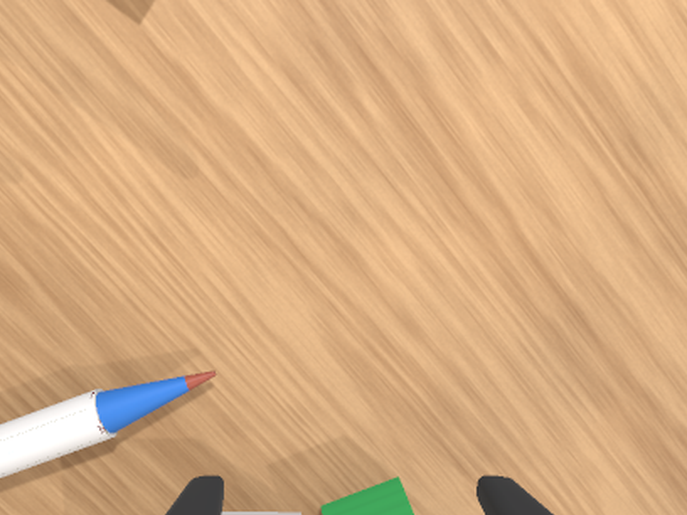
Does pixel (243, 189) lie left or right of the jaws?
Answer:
Left
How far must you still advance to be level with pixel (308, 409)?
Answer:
6.9 cm
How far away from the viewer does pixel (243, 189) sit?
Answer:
15.0 cm
